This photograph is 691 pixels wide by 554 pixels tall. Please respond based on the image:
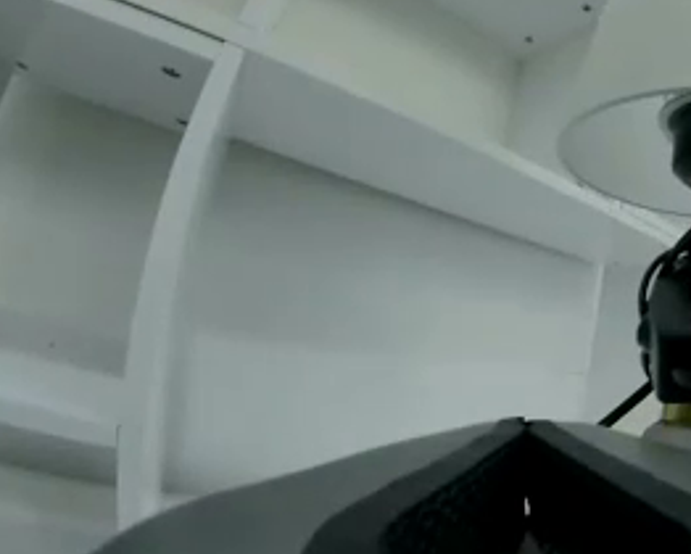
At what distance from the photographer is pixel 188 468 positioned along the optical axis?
0.50m

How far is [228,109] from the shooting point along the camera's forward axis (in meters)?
0.30

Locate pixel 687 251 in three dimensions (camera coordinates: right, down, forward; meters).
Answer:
(0.132, -0.006, 0.117)

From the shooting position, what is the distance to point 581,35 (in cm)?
44.6

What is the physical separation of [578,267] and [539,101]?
13.18 inches

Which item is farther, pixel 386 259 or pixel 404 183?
pixel 386 259

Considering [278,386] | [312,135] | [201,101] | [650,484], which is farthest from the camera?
[278,386]

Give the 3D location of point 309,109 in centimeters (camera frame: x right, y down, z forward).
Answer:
(-3.5, -13.4, 32.4)

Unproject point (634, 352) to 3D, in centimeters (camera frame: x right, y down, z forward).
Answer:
(49.0, 15.4, 57.4)

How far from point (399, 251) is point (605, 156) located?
1.272 feet

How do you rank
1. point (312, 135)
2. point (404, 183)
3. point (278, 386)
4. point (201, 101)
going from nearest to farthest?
point (201, 101), point (312, 135), point (404, 183), point (278, 386)

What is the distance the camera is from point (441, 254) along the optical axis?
22.80 inches

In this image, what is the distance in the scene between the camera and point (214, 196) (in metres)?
0.49

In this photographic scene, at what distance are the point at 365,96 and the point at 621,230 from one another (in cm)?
35.6

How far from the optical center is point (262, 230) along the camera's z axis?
0.51m

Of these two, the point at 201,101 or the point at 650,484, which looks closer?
the point at 650,484

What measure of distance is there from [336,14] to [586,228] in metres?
0.45

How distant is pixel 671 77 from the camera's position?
85 millimetres

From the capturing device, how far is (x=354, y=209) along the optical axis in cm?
53.9

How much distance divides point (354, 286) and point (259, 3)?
363mm

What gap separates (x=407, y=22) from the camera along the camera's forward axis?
1.722 feet

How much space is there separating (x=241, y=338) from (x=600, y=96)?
474mm

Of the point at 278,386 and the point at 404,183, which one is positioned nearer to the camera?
the point at 404,183
